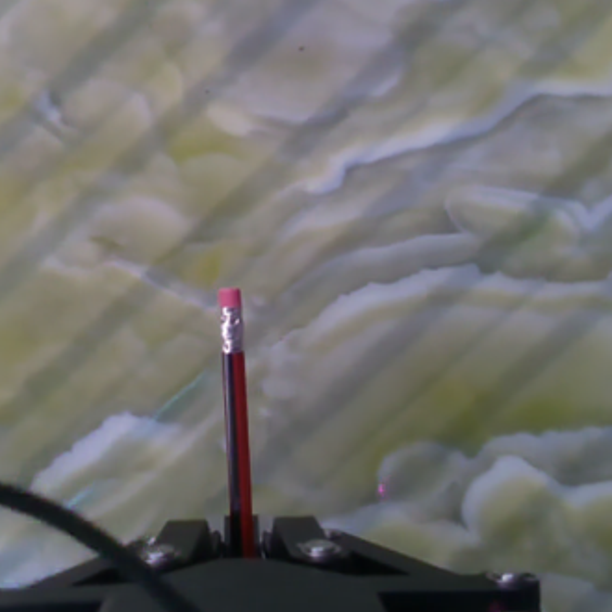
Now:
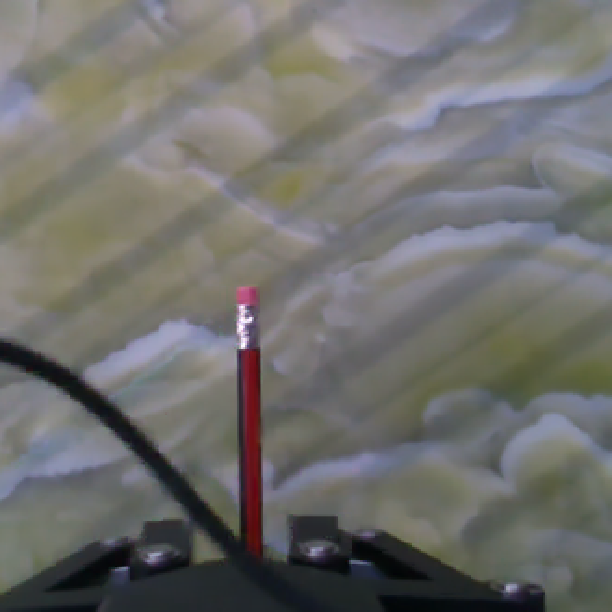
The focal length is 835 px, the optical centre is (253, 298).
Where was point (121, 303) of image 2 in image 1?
[60, 406]
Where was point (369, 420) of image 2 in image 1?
[323, 488]
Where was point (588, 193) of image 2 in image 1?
[506, 230]
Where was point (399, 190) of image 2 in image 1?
[318, 254]
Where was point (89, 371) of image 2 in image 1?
[38, 478]
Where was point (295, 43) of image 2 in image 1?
[193, 125]
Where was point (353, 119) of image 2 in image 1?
[262, 191]
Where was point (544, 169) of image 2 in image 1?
[458, 213]
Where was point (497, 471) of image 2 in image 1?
[460, 522]
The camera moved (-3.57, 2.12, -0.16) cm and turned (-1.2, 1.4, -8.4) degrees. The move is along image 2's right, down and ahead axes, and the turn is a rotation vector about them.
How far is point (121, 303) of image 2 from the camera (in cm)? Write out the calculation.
Match in image 1: (60, 406)
Lens distortion: small
Corrected for the turn = (60, 406) rotated by (1.2, -1.4, 8.4) degrees = (26, 358)
Shift in x = 26 − 121 = -95 px
Pixels from centre = 26 − 253 = -227 px
Depth = (focal length × move right − pixels from centre × move ahead) / shift = (835 × (-3.57) − (-227) × (-0.16)) / (-95) = (-2980.95 − 36.32) / (-95) = -3017.27 / (-95) = 31.8 cm
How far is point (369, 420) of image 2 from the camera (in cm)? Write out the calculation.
Match in image 1: (323, 488)
Lens distortion: small
Corrected for the turn = (323, 488) rotated by (1.2, -1.4, 8.4) degrees = (275, 476)
Shift in x = 275 − 369 = -94 px
Pixels from centre = 275 − 253 = 22 px
Depth = (focal length × move right − pixels from centre × move ahead) / shift = (835 × (-3.57) − 22 × (-0.16)) / (-94) = (-2980.95 − (-3.52)) / (-94) = -2977.43 / (-94) = 31.7 cm
